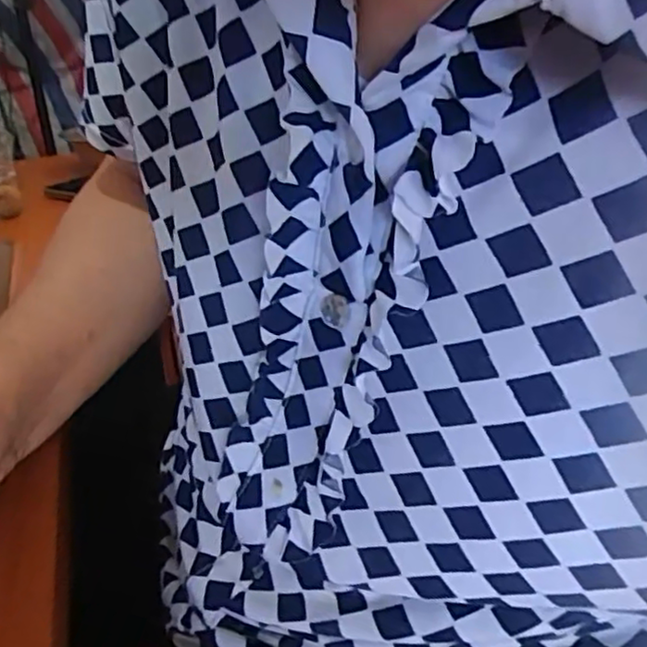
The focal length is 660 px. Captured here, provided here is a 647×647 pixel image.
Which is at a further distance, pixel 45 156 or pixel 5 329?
pixel 45 156

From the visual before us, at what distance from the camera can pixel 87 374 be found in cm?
33.4

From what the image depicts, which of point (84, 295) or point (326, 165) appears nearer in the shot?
point (326, 165)

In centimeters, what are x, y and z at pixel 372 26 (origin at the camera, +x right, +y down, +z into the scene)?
(1.4, -8.6, 19.0)

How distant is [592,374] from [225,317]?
0.14m

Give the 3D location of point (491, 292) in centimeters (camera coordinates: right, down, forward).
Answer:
(4.8, -0.9, 19.4)

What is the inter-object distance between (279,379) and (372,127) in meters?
0.11

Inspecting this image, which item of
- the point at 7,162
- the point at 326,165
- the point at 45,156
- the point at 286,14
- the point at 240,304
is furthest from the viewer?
the point at 45,156

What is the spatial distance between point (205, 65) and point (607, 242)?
16.1cm

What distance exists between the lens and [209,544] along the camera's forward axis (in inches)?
12.81

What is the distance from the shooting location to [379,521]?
0.830 ft

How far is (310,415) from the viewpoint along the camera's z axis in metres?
0.26

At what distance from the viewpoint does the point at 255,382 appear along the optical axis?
0.26 m

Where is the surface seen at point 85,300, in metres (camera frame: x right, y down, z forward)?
(-0.122, -0.012, 0.332)

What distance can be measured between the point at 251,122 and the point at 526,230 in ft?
0.36

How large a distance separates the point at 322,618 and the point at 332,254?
16.6 cm

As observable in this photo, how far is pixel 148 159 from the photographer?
0.30 metres

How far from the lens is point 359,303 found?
0.22m

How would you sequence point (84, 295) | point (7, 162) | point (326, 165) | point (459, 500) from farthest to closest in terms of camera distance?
point (7, 162) > point (84, 295) > point (459, 500) > point (326, 165)

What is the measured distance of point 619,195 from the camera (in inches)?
6.47

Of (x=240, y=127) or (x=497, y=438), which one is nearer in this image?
(x=497, y=438)

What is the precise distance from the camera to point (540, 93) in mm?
169

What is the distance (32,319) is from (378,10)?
0.704 feet
